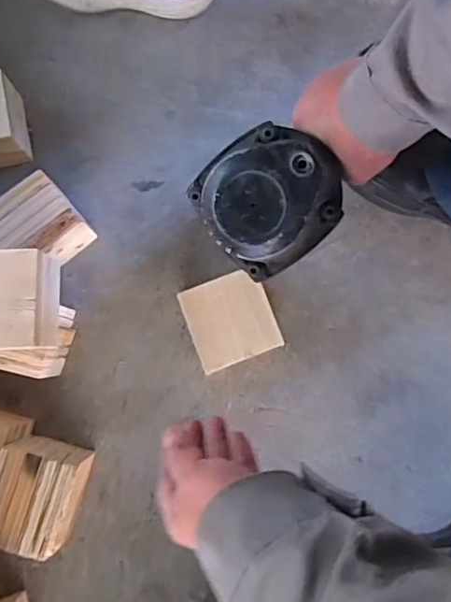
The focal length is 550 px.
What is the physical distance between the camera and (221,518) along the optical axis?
0.38m

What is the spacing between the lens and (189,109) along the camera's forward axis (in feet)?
2.33

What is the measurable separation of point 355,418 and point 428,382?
0.10 metres

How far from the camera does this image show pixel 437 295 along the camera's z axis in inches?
26.47

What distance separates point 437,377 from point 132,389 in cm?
37.1

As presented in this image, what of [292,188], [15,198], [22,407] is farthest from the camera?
[22,407]

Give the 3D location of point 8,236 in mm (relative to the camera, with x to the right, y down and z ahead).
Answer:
(-239, -72, 611)

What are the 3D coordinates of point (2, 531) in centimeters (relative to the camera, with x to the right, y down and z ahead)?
(-22.2, 22.7, 58.4)

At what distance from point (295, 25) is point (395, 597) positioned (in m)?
0.69

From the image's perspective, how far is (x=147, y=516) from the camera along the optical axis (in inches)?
26.51

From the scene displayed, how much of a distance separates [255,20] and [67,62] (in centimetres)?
26.2

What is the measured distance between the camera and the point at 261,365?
0.68 meters

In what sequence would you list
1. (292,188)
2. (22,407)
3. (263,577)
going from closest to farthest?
(263,577) < (292,188) < (22,407)

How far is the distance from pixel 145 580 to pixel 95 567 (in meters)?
0.06

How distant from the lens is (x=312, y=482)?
1.380 ft

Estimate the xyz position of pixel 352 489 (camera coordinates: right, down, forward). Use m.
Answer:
(0.147, 0.214, 0.657)

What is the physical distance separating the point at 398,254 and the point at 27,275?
0.44 meters

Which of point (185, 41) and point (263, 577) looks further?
point (185, 41)

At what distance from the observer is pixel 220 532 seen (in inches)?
14.85

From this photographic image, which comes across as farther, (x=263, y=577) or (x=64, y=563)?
(x=64, y=563)

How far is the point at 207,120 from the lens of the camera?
0.71m

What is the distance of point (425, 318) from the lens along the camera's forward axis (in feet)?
2.21

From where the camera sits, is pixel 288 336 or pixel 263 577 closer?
pixel 263 577
